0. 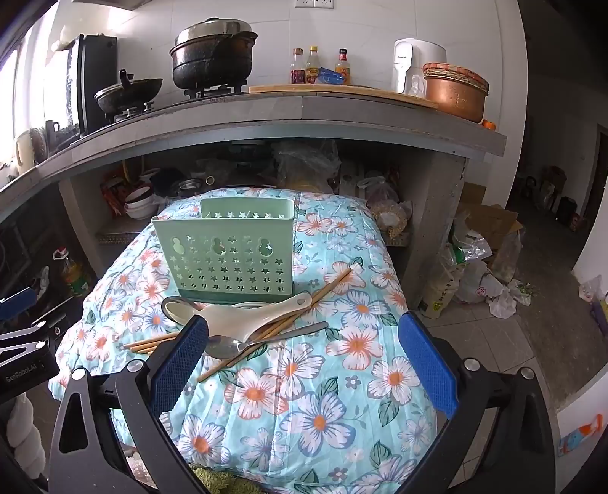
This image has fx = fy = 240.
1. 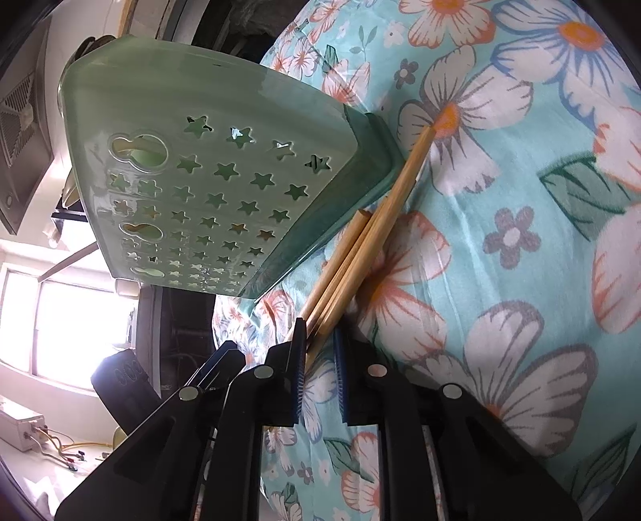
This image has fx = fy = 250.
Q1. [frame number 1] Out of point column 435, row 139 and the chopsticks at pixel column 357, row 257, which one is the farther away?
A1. The chopsticks at pixel column 357, row 257.

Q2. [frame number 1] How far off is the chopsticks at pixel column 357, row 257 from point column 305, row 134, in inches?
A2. 2.0 in.

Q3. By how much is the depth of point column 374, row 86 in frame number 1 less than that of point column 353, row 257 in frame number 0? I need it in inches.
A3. 11.7 in.

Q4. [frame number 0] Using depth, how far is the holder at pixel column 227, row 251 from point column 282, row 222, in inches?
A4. 3.2 in.

